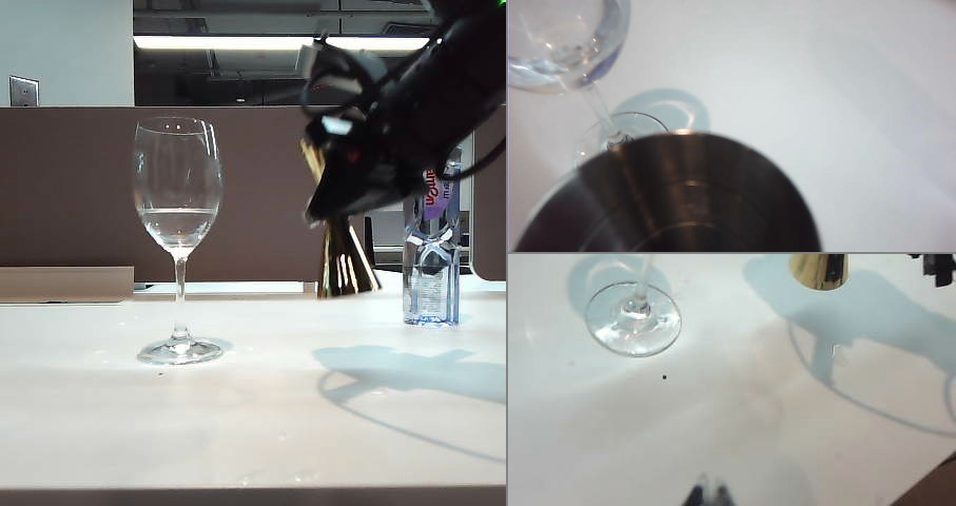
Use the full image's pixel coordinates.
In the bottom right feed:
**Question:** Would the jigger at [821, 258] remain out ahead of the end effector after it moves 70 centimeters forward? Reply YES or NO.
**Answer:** NO

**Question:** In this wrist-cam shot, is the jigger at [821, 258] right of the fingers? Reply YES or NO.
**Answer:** YES

